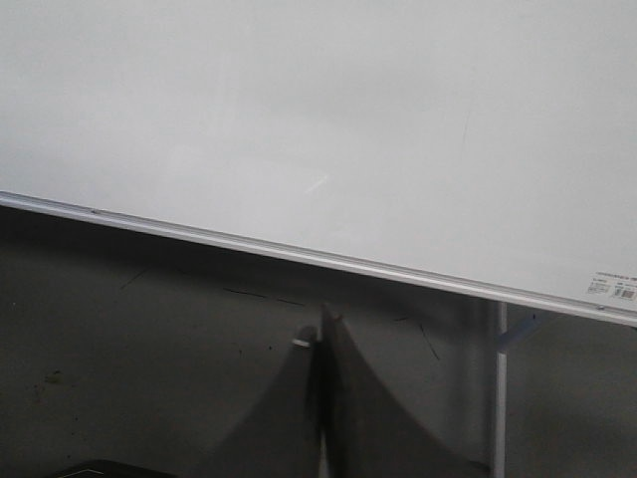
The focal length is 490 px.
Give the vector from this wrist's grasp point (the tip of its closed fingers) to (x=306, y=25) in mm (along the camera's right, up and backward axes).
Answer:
(-10, 191, -271)

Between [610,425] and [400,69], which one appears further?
[610,425]

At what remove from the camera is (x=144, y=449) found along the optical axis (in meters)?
1.022

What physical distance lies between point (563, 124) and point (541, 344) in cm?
89.1

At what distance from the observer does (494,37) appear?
14.60 inches

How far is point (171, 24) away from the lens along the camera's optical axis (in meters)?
0.403

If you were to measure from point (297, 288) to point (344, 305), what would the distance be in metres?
0.124

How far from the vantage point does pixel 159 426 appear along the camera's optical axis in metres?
1.046

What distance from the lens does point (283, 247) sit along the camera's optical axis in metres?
0.501

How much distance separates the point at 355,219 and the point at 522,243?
154 millimetres

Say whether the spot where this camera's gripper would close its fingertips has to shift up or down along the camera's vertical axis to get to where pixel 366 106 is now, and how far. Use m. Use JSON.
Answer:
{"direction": "up", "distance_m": 0.134}

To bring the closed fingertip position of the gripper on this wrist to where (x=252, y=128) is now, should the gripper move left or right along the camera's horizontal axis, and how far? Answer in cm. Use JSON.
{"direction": "left", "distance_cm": 6.0}

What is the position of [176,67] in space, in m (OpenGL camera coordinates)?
(-0.118, 0.137, -0.421)

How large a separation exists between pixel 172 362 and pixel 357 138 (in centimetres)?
86.4

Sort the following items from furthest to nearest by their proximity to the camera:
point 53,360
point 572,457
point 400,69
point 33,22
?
1. point 53,360
2. point 572,457
3. point 33,22
4. point 400,69

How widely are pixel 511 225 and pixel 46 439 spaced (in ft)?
3.408

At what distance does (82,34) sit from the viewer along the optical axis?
1.372 feet

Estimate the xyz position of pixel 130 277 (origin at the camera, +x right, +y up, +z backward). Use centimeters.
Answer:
(-45.5, -12.2, -121.3)

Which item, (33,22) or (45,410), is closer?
(33,22)

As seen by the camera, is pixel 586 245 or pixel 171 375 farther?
pixel 171 375

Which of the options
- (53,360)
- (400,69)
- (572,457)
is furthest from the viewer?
(53,360)

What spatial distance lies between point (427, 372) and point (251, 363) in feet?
1.317

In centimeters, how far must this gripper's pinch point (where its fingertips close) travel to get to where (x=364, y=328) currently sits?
107.4

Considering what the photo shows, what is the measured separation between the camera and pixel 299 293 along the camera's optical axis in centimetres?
120.3

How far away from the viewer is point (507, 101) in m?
0.393

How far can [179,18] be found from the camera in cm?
39.9

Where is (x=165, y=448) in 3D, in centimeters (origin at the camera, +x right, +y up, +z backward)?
(-31.1, -45.8, -102.5)
